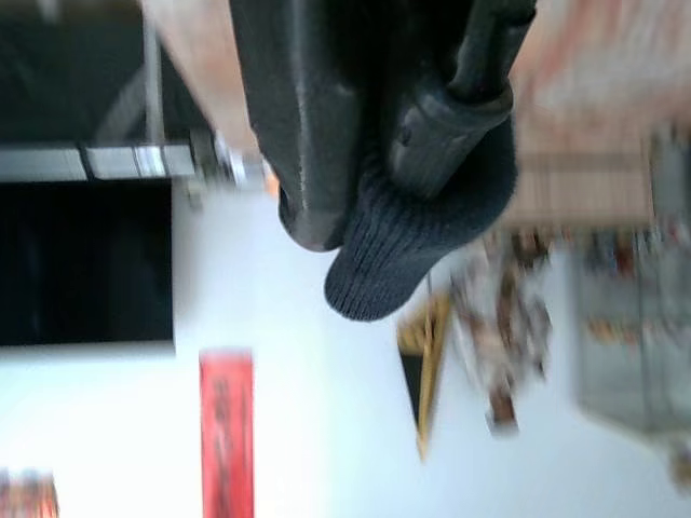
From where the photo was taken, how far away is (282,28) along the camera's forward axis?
8.6cm

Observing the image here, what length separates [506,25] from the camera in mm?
76

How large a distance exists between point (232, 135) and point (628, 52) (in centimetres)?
64.1

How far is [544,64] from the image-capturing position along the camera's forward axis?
0.56 metres

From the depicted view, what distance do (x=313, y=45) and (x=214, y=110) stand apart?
713mm

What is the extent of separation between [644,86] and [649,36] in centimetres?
16.8

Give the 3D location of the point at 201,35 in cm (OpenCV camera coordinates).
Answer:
(-16.2, -26.1, 47.7)

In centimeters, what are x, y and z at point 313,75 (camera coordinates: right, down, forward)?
(-0.7, -4.0, 9.0)

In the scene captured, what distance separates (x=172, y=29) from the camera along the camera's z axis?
1.531 feet

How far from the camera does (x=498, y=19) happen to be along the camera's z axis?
74mm

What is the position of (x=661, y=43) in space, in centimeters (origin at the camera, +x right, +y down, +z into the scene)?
(37.6, -26.7, 50.6)

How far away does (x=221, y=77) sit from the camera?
1.926ft

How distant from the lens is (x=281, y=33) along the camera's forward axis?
0.09 m

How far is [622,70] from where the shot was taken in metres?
0.57

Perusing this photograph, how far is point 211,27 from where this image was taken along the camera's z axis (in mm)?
463

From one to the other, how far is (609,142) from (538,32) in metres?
0.55
